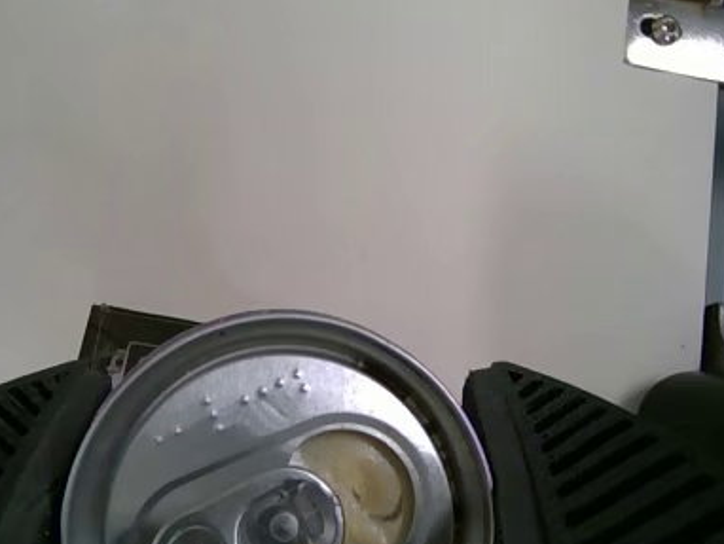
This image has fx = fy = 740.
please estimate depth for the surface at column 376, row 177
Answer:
0.274 metres
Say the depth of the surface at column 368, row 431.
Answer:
0.103 metres
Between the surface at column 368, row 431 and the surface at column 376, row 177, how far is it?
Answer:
0.180 metres
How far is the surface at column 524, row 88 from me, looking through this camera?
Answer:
0.290 metres
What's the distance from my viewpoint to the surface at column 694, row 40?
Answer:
0.304 metres
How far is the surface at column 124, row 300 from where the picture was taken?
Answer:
0.253 metres
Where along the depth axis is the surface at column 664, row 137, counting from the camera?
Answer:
0.294 metres
